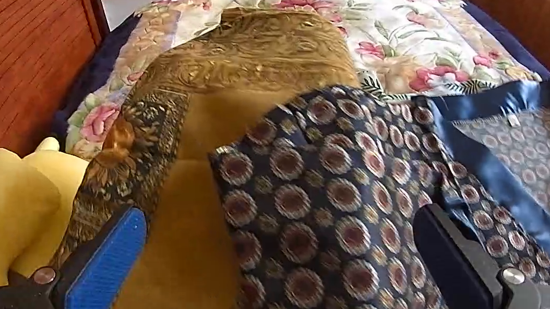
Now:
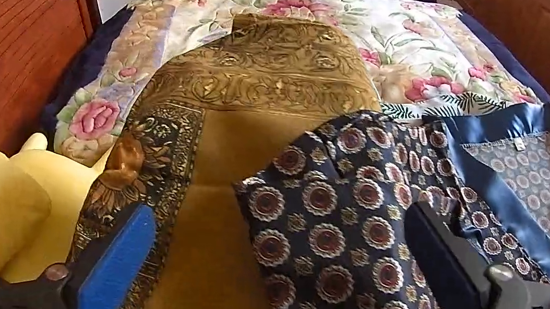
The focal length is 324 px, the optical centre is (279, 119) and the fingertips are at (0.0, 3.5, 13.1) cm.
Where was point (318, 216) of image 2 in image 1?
[285, 179]
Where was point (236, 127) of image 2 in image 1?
[218, 107]
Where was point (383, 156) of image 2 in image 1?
[354, 126]
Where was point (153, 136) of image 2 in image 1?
[142, 118]
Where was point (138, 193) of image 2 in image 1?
[128, 169]
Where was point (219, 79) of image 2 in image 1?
[204, 66]
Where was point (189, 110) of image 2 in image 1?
[175, 94]
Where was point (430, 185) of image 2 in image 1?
[415, 159]
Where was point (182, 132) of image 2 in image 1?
[169, 113]
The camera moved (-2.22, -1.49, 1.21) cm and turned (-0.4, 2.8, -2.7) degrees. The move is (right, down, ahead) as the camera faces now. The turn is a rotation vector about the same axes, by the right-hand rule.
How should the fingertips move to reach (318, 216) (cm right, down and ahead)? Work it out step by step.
Match in image 1: (285, 179)
Lens distortion: small
Without the rotation = (285, 179) rotated by (0.4, -2.8, 2.7) degrees = (266, 177)
Parallax in x = 266 − 318 = -52 px
Pixels from centre = 266 − 279 = -13 px
Depth = (focal length × move right − pixels from centre × move ahead) ÷ parallax = (324 × (-2.22) − (-13) × 1.21) ÷ (-52) = (-719.28 − (-15.73)) ÷ (-52) = -703.55 ÷ (-52) = 13.5 cm
Right of the camera ≈ 1.7 cm
Down from the camera ≈ 4.2 cm
Offset = (right, down, depth) − fingertips = (1.7, 4.2, 13.5) − (0.0, 3.5, 13.1) = (1.7, 0.7, 0.4) cm
Between the fingers? yes
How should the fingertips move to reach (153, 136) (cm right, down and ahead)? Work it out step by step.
Match in image 1: (142, 118)
Lens distortion: too large to triangulate
Depth by eye ≈ 16.6 cm
Right of the camera ≈ -6.8 cm
Down from the camera ≈ 0.9 cm
Offset = (right, down, depth) − fingertips = (-6.8, 0.9, 16.6) − (0.0, 3.5, 13.1) = (-6.8, -2.6, 3.5) cm
Between the fingers? no
